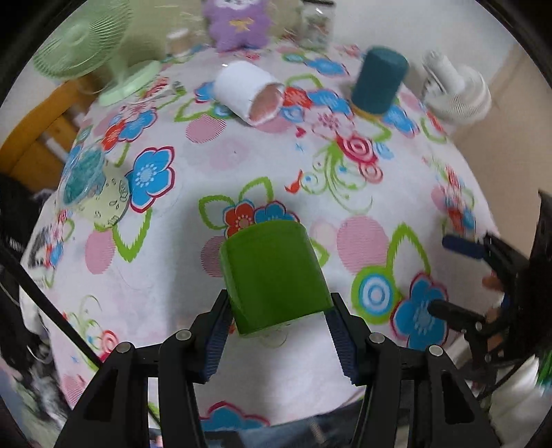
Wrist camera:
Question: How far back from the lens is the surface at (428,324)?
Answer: It's roughly 16.8 centimeters from the lens.

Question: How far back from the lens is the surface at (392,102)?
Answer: It's roughly 22.2 centimeters from the lens.

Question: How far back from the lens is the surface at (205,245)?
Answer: It's roughly 18.7 centimeters from the lens.

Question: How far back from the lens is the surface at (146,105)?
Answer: It's roughly 25.6 centimeters from the lens.

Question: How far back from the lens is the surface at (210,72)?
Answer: It's roughly 28.4 centimeters from the lens.

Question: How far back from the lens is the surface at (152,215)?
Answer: It's roughly 19.5 centimeters from the lens.

